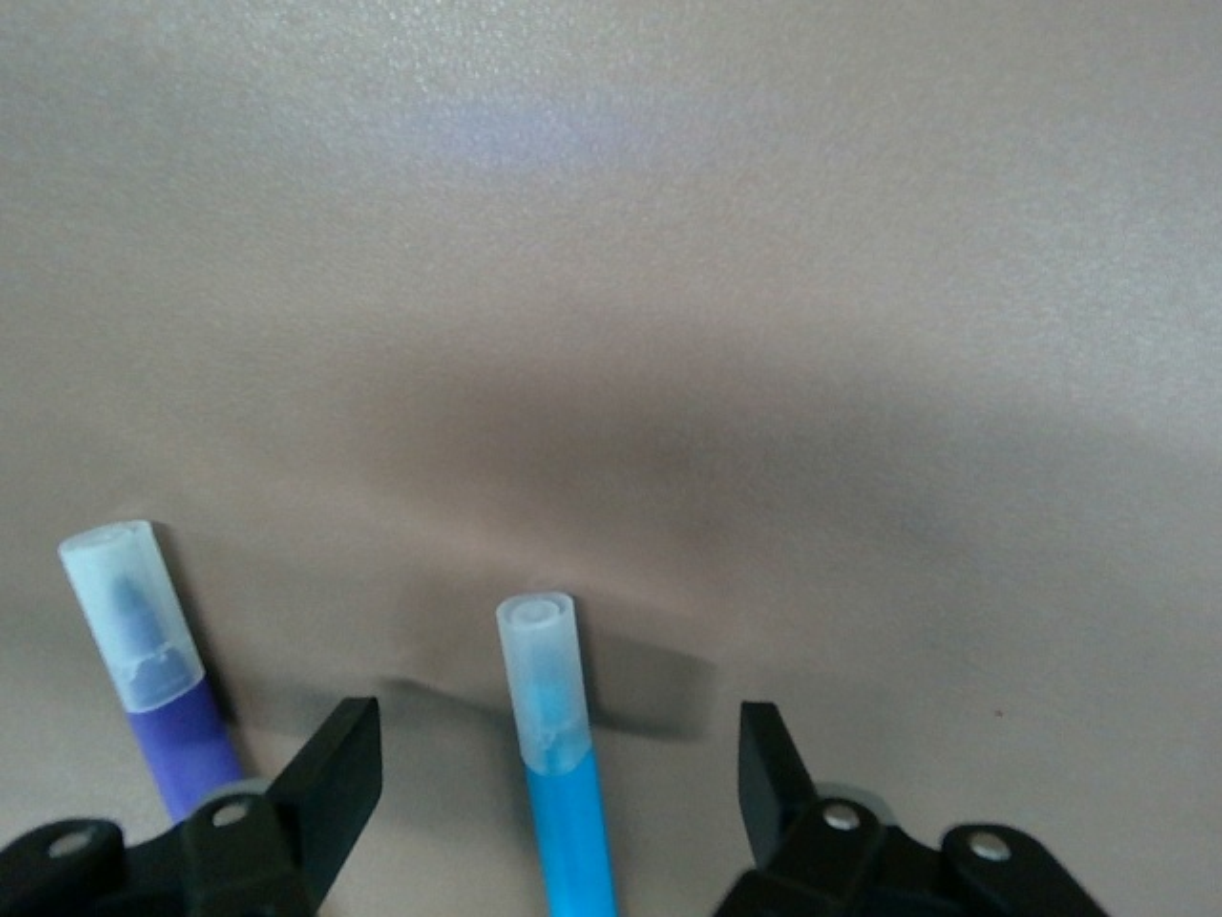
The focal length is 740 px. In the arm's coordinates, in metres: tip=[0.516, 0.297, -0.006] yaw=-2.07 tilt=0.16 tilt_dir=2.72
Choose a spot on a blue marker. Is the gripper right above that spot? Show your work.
Blue marker: at (537, 625)
Spot straight below the gripper: (566, 730)
Offset right in the image ≈ -0.005 m
Offset up in the image ≈ 0.030 m
Image right, in the arm's axes = (cos(yaw), sin(yaw)) = (cos(-2.07), sin(-2.07)) = (-0.479, -0.878)
Image up, in the arm's axes = (-sin(yaw), cos(yaw)) = (0.878, -0.479)
Move = offset right * image right + offset up * image up = -0.005 * (-0.479, -0.878) + 0.030 * (0.878, -0.479) = (0.029, -0.010) m
Goal = tip + move = (0.516, 0.297) + (0.029, -0.010) = (0.545, 0.287) m
Length of the move = sqrt(0.029^2 + (-0.010)^2) = 0.031 m
Lined up (within 0.02 m)? 0.031 >= 0.02, so no
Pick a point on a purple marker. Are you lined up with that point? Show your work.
Purple marker: at (111, 562)
Spot straight below the gripper: (566, 730)
Offset right in the image ≈ -0.086 m
Offset up in the image ≈ 0.045 m
Image right, in the arm's axes = (cos(yaw), sin(yaw)) = (cos(-2.07), sin(-2.07)) = (-0.479, -0.878)
Image up, in the arm's axes = (-sin(yaw), cos(yaw)) = (0.878, -0.479)
Move = offset right * image right + offset up * image up = -0.086 * (-0.479, -0.878) + 0.045 * (0.878, -0.479) = (0.081, 0.054) m
Goal = tip + move = (0.516, 0.297) + (0.081, 0.054) = (0.597, 0.351) m
Length of the move = sqrt(0.081^2 + 0.054^2) = 0.097 m
Lined up (within 0.02 m)? 0.097 >= 0.02, so no
